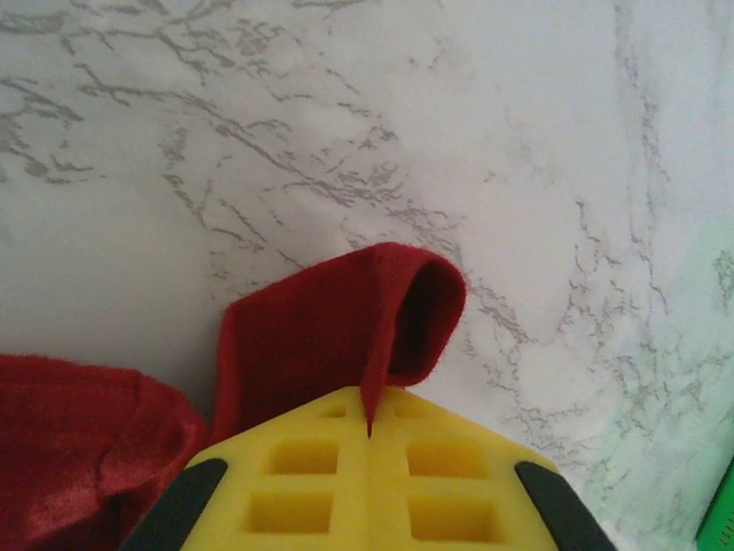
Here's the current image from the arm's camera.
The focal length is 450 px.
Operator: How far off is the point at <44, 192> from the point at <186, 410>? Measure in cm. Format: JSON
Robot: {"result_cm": 4.8}
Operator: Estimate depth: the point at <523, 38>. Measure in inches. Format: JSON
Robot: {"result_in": 4.8}
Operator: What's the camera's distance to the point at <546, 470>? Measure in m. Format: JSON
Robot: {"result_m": 0.063}
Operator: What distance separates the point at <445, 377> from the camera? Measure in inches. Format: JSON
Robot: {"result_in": 5.8}
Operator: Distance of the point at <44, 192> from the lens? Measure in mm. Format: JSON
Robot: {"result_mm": 74}
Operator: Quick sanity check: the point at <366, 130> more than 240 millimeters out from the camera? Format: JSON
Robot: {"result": false}
